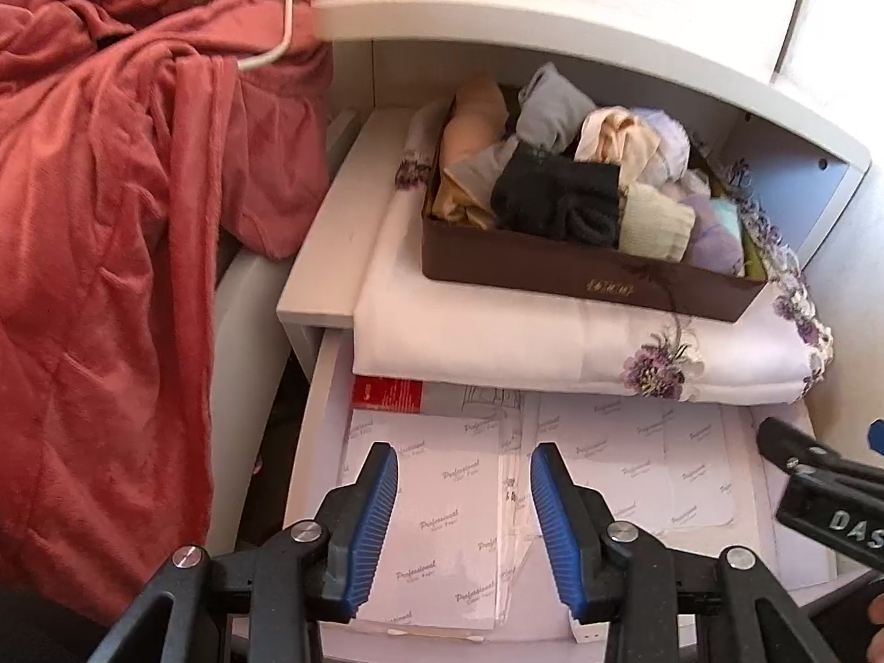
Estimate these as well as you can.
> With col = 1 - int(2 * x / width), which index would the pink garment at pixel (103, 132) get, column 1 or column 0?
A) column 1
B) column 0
A)
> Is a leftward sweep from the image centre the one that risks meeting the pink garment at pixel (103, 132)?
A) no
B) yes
B)
